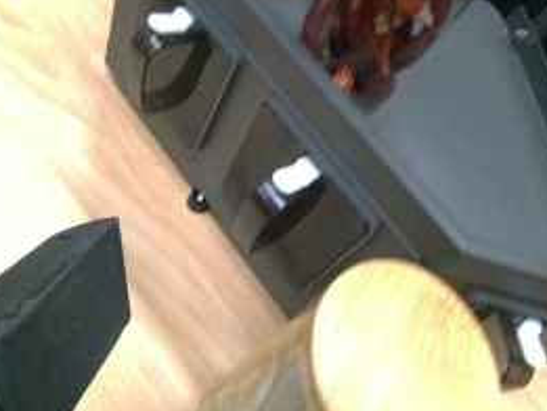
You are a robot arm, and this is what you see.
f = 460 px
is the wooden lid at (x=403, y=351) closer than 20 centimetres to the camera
yep
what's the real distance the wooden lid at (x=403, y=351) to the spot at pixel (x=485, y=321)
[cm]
11.5 centimetres
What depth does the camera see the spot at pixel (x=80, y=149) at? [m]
0.310 metres
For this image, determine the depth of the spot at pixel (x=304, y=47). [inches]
8.6 inches
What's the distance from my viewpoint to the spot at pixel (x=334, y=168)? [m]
0.208 metres
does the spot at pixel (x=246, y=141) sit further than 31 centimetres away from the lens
nope
